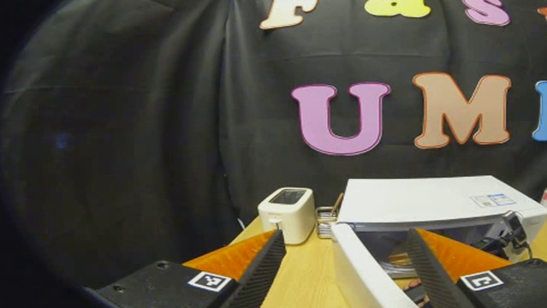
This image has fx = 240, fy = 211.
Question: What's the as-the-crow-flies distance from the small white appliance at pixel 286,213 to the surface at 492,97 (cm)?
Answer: 77.0

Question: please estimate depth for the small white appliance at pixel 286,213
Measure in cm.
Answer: 61.0

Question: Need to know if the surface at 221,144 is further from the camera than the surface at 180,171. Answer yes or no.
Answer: yes

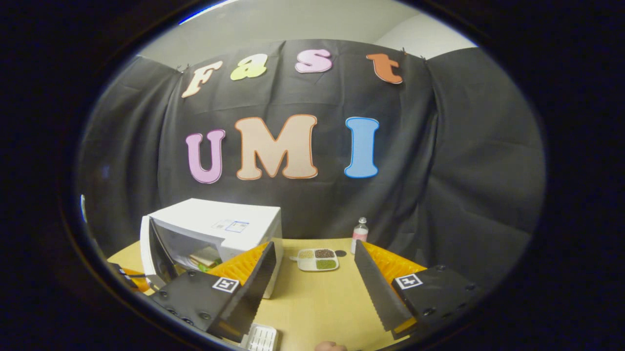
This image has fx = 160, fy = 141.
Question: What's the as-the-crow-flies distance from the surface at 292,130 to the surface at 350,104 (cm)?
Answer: 30.1

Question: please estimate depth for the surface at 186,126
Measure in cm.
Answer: 64.2

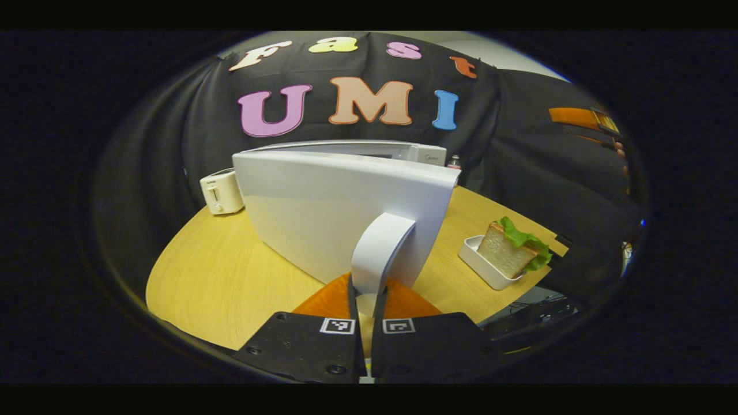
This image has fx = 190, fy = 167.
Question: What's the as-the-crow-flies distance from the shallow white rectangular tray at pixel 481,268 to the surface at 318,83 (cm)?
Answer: 81.0

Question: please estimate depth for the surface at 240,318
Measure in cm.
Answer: 16.5

